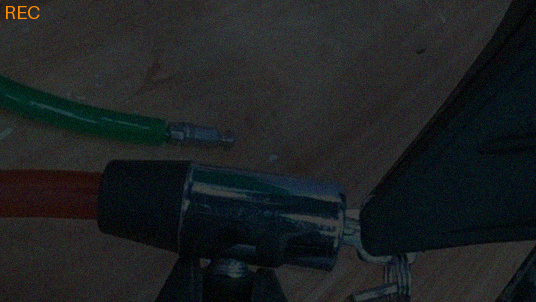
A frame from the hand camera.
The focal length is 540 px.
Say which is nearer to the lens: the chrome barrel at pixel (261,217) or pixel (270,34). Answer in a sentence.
It looks like the chrome barrel at pixel (261,217) is nearer.
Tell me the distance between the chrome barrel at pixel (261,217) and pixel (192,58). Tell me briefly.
About 16.9 centimeters.
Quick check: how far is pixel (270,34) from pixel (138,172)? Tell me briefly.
Close to 19.6 centimeters.
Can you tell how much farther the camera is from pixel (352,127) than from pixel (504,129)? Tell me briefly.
17.2 centimeters farther.
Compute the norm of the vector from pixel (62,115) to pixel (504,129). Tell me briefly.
16.7 centimeters or so.
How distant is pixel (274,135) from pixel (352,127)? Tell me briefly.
~5.1 centimeters
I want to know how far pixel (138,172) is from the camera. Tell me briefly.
About 13.0 centimeters from the camera.
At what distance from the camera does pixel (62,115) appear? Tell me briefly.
22.3 centimeters or so.
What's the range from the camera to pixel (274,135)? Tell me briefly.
Approximately 28.1 centimeters.
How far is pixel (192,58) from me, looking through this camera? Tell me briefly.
Roughly 28.0 centimeters from the viewpoint.
